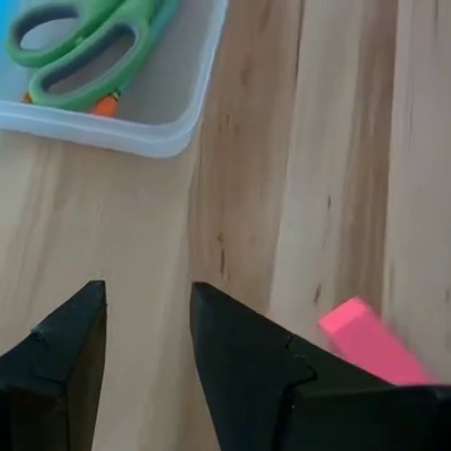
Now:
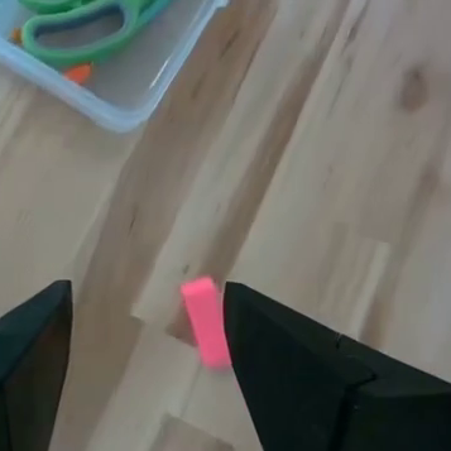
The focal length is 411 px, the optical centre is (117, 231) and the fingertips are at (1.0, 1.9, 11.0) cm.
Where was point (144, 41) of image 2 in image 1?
[167, 47]
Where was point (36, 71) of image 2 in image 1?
[57, 121]
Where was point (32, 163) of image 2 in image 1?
[82, 225]
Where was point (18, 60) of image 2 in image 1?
[35, 116]
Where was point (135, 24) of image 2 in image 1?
[149, 31]
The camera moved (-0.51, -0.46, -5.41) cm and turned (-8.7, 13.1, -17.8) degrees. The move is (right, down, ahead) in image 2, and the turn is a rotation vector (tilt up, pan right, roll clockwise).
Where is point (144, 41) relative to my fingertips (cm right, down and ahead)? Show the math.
Match in image 1: (167, 47)
Lens distortion: small
With the camera's turn undone = (167, 47) rotated by (8.7, -13.1, 17.8) degrees = (142, -17)
Parallax in y = -17 − 41 = -58 px
Pixels from centre = -17 − 231 = -248 px
Depth = (focal length × move down − pixels from centre × move ahead) / parallax = (411 × (-0.46) − (-248) × (-5.41)) / (-58) = (-189.06 − 1341.68) / (-58) = -1530.74 / (-58) = 26.4 cm
Right of the camera = (x − centre x) × depth / focal length = (144 − 117) × 26.4 / 411 = 1.7 cm
Down from the camera = (y − centre y) × depth / focal length = (41 − 231) × 26.4 / 411 = -12.2 cm
Offset = (right, down, depth) − fingertips = (1.7, -12.2, 26.4) − (1.0, 1.9, 11.0) = (0.7, -14.1, 15.4) cm
Would closing now pinch that exact spot? no
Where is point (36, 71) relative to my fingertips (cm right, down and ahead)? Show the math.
Match in image 1: (57, 121)
Lens distortion: small
With the camera's turn undone = (57, 121) rotated by (8.7, -13.1, 17.8) degrees = (3, 13)
Parallax in y = 13 − 71 = -58 px
Pixels from centre = 13 − 231 = -218 px
Depth = (focal length × move down − pixels from centre × move ahead) / parallax = (411 × (-0.46) − (-218) × (-5.41)) / (-58) = (-189.06 − 1179.38) / (-58) = -1368.44 / (-58) = 23.6 cm
Right of the camera = (x − centre x) × depth / focal length = (36 − 117) × 23.6 / 411 = -4.7 cm
Down from the camera = (y − centre y) × depth / focal length = (71 − 231) × 23.6 / 411 = -9.2 cm
Offset = (right, down, depth) − fingertips = (-4.7, -9.2, 23.6) − (1.0, 1.9, 11.0) = (-5.7, -11.1, 12.6) cm
Would closing now pinch that exact spot? no
